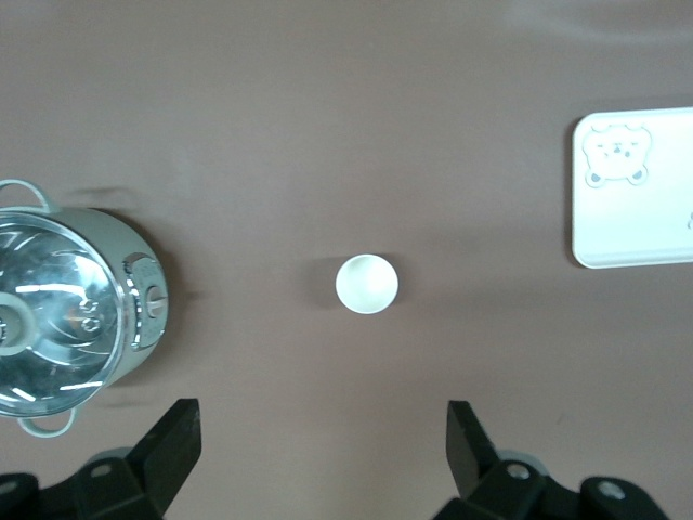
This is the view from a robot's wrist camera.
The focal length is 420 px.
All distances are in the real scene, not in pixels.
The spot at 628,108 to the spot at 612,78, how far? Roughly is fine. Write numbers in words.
five centimetres
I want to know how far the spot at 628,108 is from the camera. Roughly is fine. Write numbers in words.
sixty centimetres
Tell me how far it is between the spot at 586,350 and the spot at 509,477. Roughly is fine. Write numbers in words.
sixty-three centimetres
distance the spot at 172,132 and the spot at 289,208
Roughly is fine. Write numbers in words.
nineteen centimetres
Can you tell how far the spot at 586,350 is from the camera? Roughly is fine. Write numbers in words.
sixty-four centimetres
